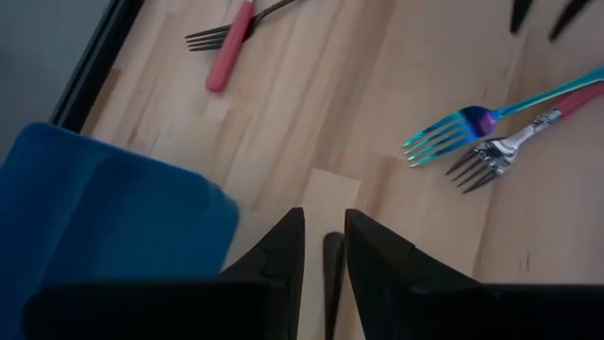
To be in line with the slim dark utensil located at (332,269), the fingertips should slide 1.1 centimeters right.
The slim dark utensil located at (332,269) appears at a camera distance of 23.1 centimeters.
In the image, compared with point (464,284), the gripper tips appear higher.
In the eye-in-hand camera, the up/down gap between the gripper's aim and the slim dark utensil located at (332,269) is 9.2 centimeters down.
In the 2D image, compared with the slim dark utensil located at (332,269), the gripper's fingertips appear higher.
